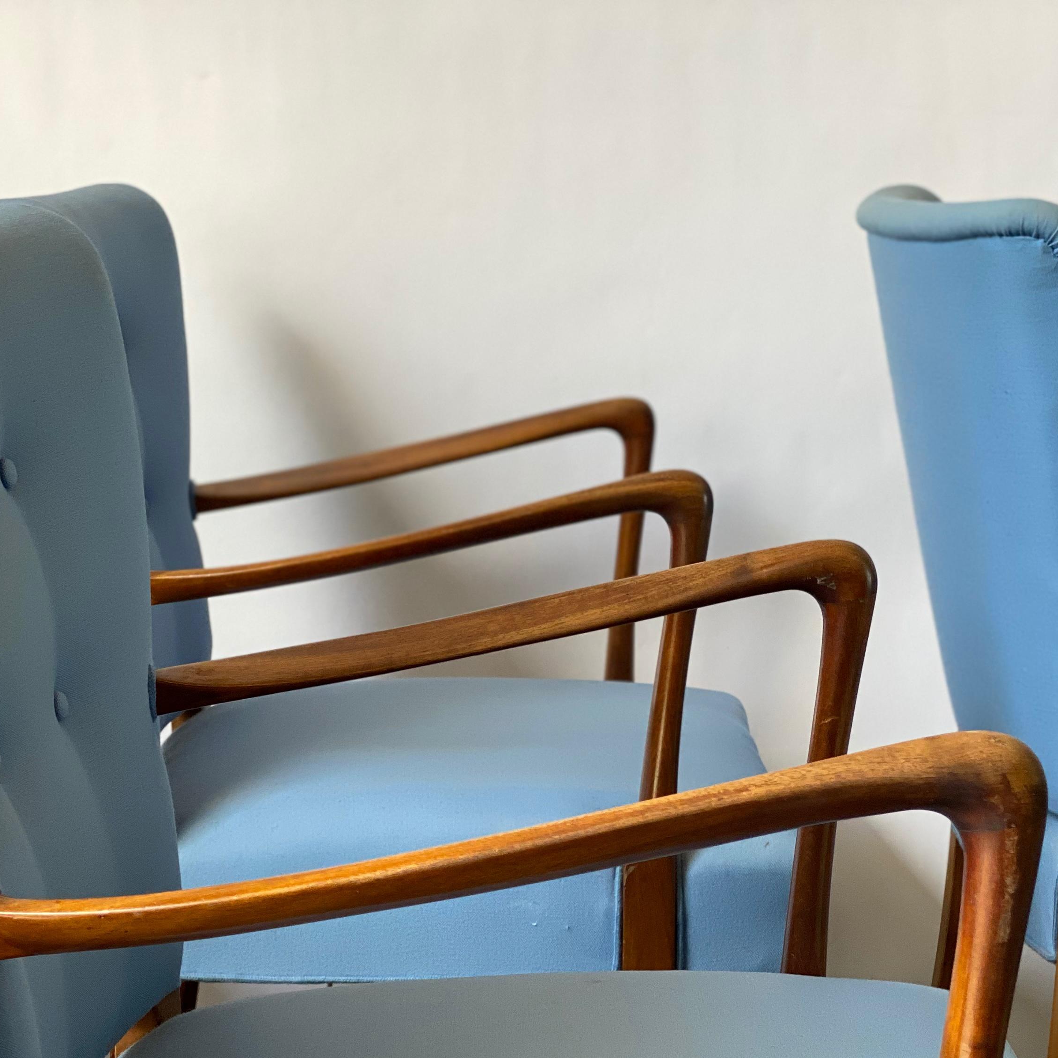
Depth to the wooden armrest @ [525, 625], please.
A. 299 centimetres
B. 151 centimetres
B
